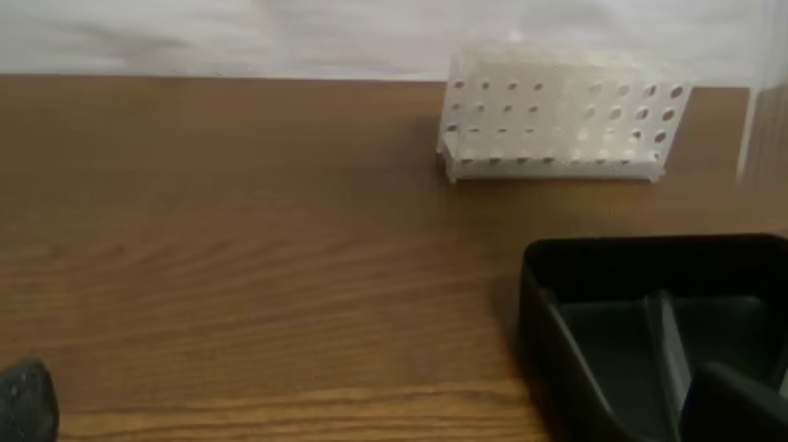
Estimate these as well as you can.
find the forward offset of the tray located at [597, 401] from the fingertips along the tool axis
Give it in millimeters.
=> 133
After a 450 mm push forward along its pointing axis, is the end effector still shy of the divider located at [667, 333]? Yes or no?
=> no
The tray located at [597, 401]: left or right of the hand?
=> right
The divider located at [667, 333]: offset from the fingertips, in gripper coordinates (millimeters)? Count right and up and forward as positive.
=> [164, -170, 214]
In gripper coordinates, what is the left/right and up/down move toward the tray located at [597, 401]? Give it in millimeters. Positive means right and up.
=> [96, -138]
